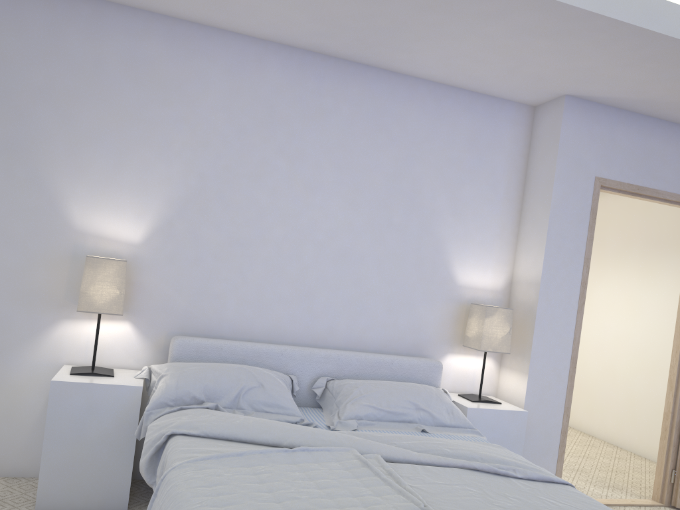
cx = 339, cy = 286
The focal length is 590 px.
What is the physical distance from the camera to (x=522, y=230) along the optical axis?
379cm

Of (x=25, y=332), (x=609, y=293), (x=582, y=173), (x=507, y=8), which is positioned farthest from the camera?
(x=609, y=293)

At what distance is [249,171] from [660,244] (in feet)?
13.1

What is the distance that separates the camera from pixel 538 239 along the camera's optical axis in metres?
3.62

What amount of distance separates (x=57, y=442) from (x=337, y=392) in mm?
1377

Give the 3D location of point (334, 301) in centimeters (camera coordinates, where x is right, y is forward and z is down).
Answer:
(-3, 348, 9)

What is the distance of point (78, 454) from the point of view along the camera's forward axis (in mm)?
2723

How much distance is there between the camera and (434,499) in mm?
1990

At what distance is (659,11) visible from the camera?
2623mm

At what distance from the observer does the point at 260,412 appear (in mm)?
2848

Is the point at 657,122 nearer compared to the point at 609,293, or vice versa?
the point at 657,122

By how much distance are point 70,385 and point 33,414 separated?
53cm

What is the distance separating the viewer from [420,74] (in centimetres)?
351

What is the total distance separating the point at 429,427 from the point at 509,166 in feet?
5.85

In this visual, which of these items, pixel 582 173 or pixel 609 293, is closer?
pixel 582 173

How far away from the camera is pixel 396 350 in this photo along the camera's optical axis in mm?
3620

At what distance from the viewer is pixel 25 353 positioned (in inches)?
119

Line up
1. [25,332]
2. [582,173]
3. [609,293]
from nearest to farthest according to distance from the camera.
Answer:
1. [25,332]
2. [582,173]
3. [609,293]

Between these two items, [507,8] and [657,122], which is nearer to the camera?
[507,8]

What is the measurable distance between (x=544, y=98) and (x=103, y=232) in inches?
107

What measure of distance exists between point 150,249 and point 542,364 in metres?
2.39

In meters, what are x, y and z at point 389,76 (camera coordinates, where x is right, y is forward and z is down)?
(0.30, 3.52, -1.26)

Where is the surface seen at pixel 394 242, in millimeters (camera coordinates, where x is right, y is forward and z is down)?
(329, 3579, -271)
